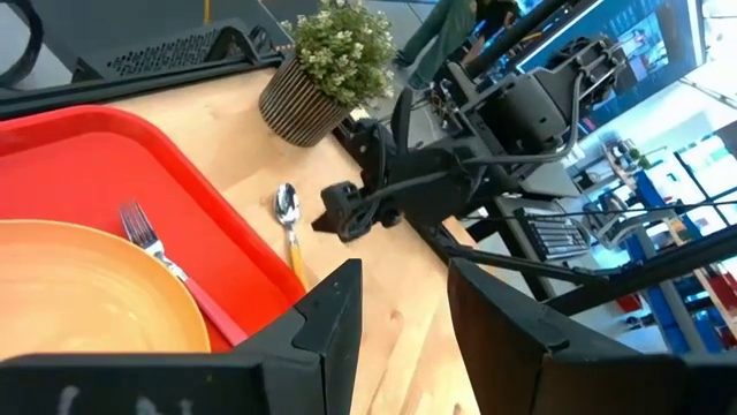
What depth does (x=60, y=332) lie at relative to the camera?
300 mm

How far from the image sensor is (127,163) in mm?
420

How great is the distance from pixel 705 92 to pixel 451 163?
5762 mm

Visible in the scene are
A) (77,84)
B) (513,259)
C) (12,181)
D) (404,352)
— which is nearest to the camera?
(12,181)

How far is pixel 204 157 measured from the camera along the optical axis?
1.642ft

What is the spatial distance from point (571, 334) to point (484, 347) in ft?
0.071

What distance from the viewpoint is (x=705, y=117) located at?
435.8 cm

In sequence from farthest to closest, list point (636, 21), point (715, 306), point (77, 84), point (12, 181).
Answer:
point (715, 306)
point (636, 21)
point (77, 84)
point (12, 181)

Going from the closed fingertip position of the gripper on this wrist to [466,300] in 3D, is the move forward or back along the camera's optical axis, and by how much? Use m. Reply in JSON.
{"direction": "back", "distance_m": 0.021}

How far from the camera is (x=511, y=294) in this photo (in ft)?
0.262

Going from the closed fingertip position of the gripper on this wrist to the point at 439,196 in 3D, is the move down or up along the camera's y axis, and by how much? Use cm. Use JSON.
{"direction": "up", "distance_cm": 3.1}

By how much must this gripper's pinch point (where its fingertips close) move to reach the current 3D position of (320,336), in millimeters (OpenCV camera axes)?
(-19, 2, -47)

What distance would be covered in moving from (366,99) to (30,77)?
4.431 feet

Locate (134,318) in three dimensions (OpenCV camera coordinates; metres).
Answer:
(-0.218, 0.099, 0.339)

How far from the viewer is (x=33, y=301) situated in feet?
0.974

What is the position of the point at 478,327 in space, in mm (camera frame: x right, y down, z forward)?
(24, 26, 82)

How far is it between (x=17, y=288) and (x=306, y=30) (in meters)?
0.448

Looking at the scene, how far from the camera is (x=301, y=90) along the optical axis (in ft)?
1.864

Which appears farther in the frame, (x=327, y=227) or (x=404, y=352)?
(x=404, y=352)

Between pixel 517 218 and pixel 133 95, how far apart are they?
2.960 ft

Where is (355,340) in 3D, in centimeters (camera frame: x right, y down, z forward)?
(-0.4, 3.1, 8.8)

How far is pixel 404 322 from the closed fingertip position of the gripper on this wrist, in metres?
0.527

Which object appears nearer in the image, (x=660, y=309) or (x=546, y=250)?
(x=546, y=250)

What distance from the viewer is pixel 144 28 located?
171.9 cm

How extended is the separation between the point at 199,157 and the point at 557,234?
101.7 cm

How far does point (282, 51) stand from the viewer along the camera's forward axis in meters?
0.732
